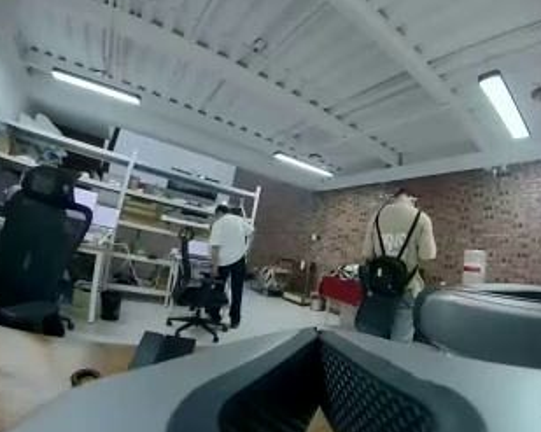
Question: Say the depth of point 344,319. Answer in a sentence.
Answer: Point 344,319 is at a depth of 378.0 cm.

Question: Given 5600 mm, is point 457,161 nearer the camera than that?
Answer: Yep.

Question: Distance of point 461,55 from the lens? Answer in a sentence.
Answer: Point 461,55 sits 169.4 cm from the camera.

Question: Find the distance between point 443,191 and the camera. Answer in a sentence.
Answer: In camera coordinates, point 443,191 has a depth of 320.3 cm.

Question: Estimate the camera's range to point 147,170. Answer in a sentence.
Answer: The depth of point 147,170 is 370.6 cm.

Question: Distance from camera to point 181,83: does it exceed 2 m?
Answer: Yep.

